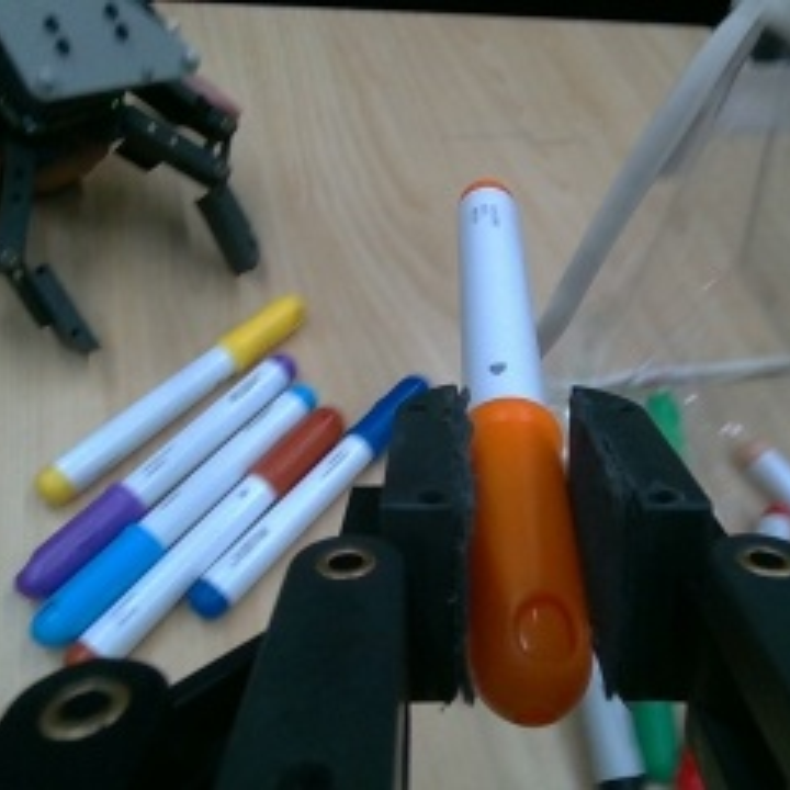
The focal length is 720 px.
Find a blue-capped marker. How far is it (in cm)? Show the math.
Position in the image: (130, 554)
Opposite edges: (38, 640), (307, 389)
Span in the image = √((307 - 38)² + (640 - 389)²) = 368 px
Real span ≈ 13.2 cm
Distance from the camera = focal length · real span / span in the image = 720 · 13.2 / 368 = 25.8 cm
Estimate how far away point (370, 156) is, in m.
0.429
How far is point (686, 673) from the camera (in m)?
0.080
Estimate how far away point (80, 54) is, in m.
0.241
